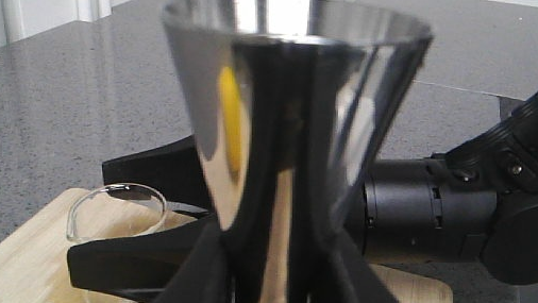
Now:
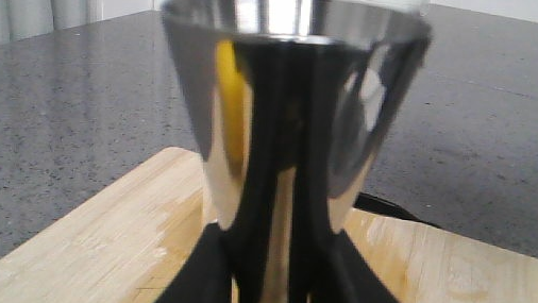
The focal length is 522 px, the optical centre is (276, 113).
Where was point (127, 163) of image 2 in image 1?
[31, 206]
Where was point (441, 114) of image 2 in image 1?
hidden
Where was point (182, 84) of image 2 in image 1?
moved
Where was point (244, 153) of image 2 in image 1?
moved
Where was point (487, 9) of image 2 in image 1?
out of view
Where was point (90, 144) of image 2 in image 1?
out of view
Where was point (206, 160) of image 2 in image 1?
moved
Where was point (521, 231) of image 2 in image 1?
hidden
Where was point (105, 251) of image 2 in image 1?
out of view
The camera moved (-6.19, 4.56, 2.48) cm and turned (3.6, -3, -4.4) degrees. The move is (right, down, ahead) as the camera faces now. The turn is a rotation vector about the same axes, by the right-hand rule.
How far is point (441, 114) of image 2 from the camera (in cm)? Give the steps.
In image 1: hidden, so can't triangulate
Depth by eye ≈ 54.9 cm
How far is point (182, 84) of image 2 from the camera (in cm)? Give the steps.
In image 1: it moved, so can't triangulate
Depth by eye ≈ 8.3 cm
